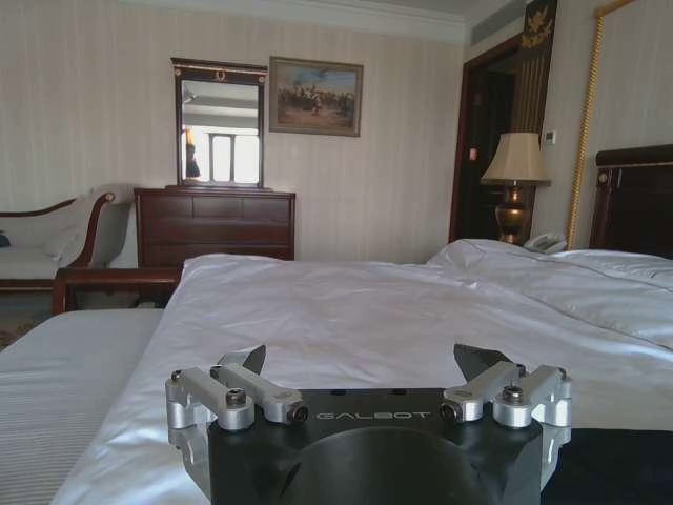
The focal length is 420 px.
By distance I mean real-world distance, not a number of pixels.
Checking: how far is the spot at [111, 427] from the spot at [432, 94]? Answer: Around 3833 mm, point to point.
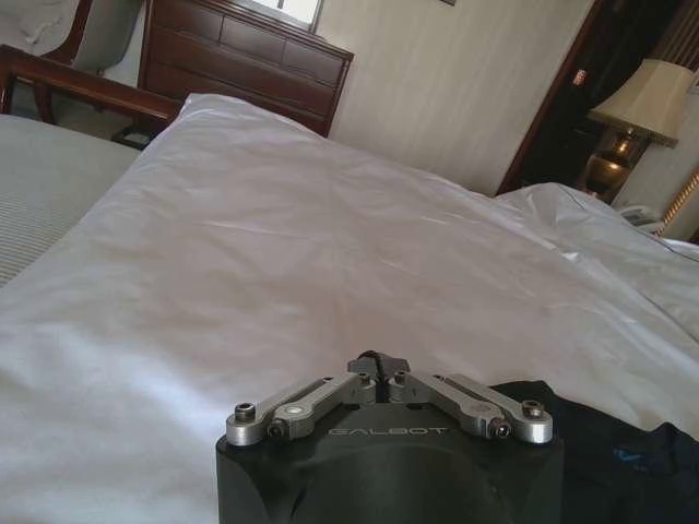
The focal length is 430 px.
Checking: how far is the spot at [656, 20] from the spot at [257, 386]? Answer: Around 3690 mm, point to point.
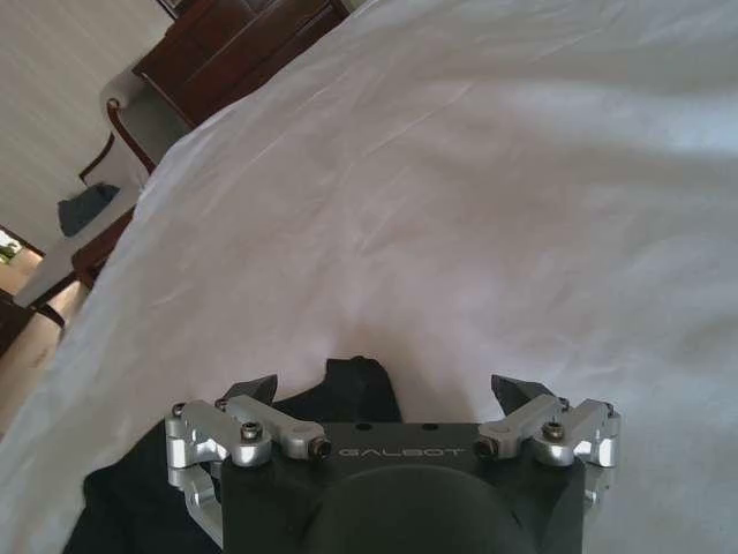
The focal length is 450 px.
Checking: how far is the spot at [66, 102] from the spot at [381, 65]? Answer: Around 3294 mm, point to point.
